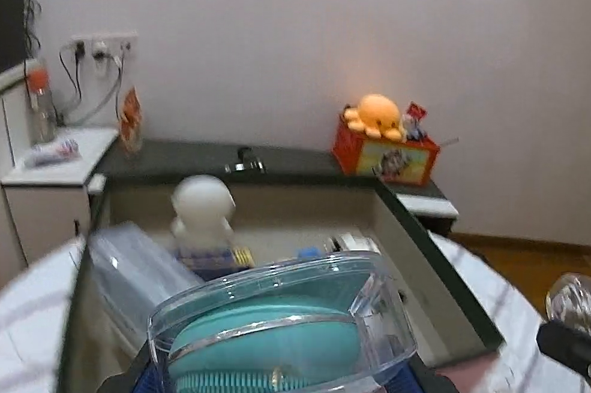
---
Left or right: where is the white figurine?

Left

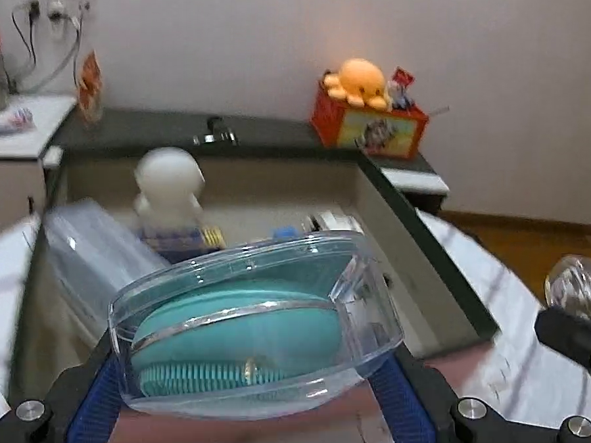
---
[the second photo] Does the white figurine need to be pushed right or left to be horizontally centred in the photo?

Right

